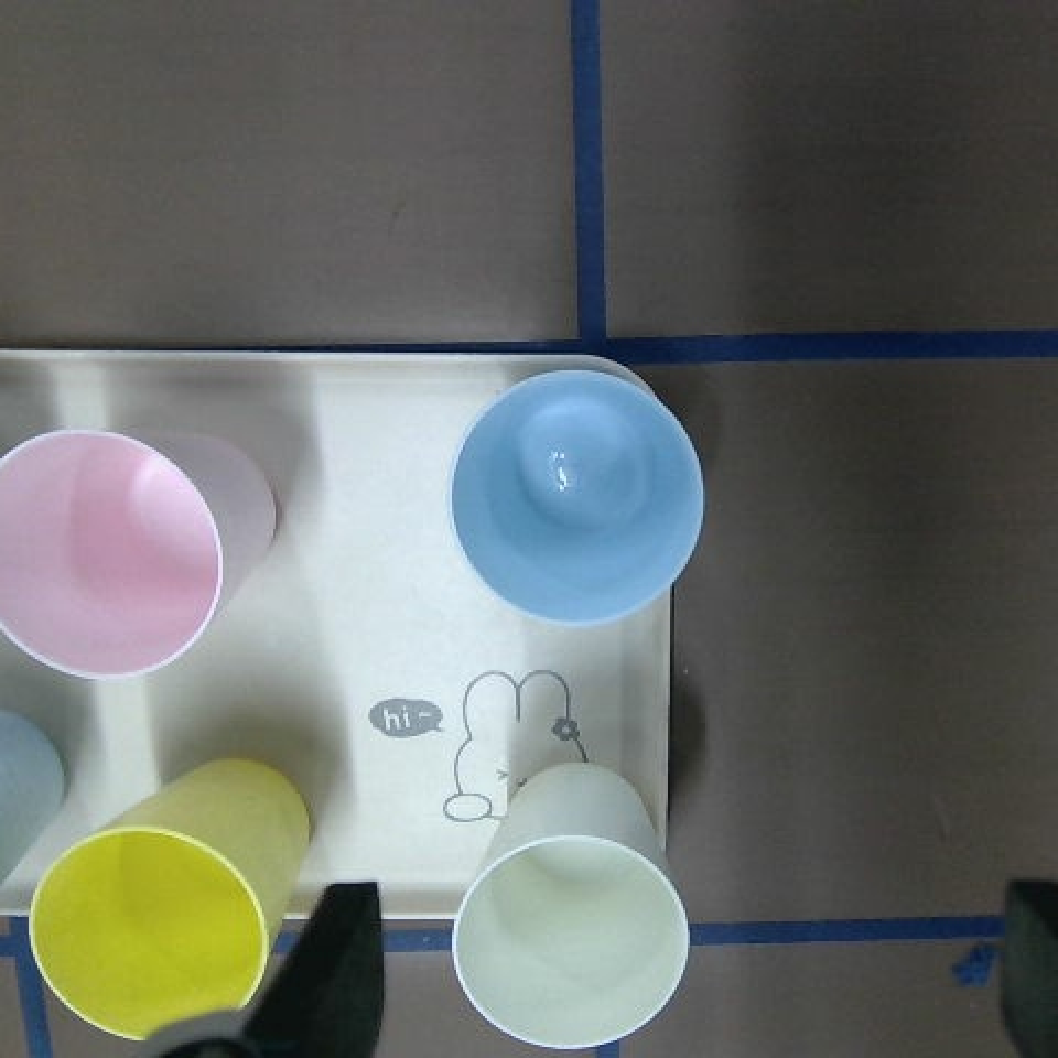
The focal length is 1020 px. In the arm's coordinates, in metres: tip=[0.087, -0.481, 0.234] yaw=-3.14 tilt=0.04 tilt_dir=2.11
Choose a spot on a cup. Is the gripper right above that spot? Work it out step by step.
Cup: pixel (155, 920)
Where the gripper would land: (646, 590)
Gap right in the picture ≈ -0.181 m
Gap up in the picture ≈ -0.109 m
Picture right, in the arm's axes = (cos(yaw), sin(yaw)) = (cos(-3.14), sin(-3.14)) = (-1.000, -0.002)
Picture up, in the arm's axes = (-sin(yaw), cos(yaw)) = (0.002, -1.000)
Move = gap right * picture right + gap up * picture up = -0.181 * (-1.000, -0.002) + (-0.109) * (0.002, -1.000) = (0.181, 0.109) m
New position = tip + move = (0.087, -0.481) + (0.181, 0.109) = (0.268, -0.372) m
Length of the move = sqrt(0.181^2 + 0.109^2) = 0.211 m
Lined up (within 0.02 m)? 0.211 >= 0.02, so no
